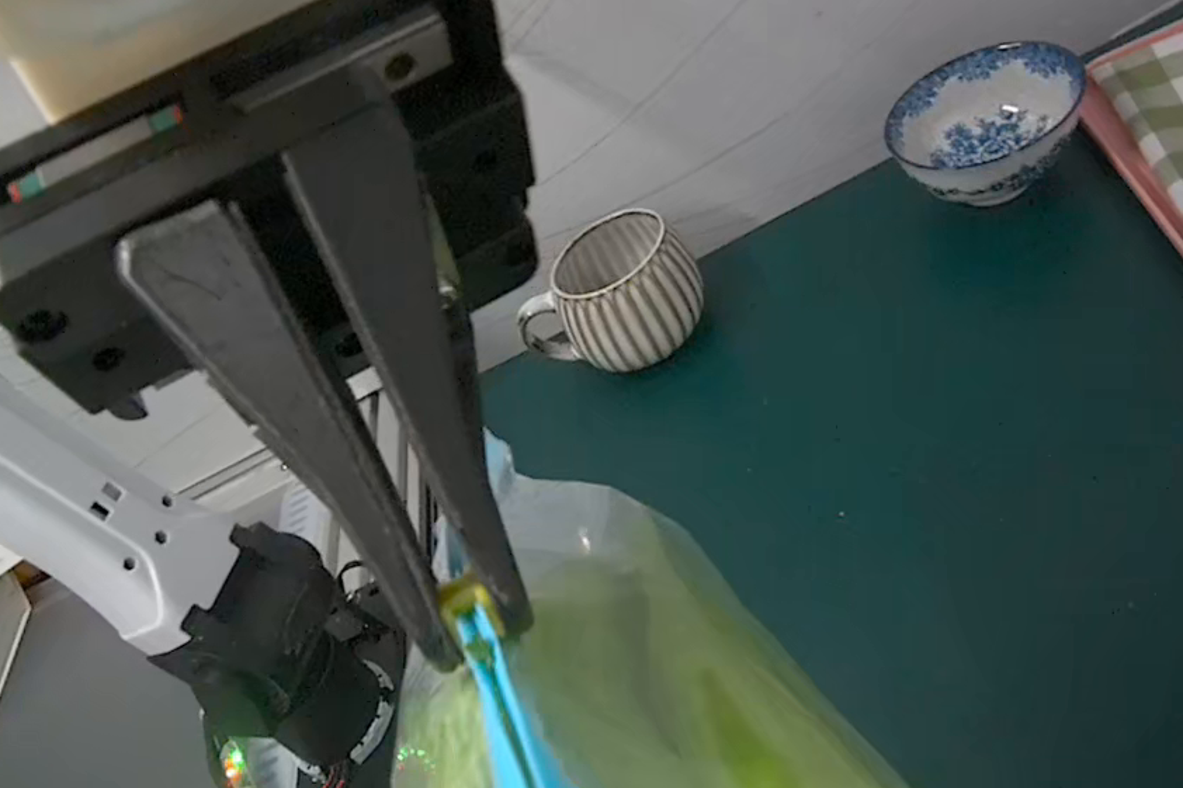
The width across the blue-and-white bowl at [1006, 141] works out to 13.2 centimetres.
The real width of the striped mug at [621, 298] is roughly 11.1 centimetres.
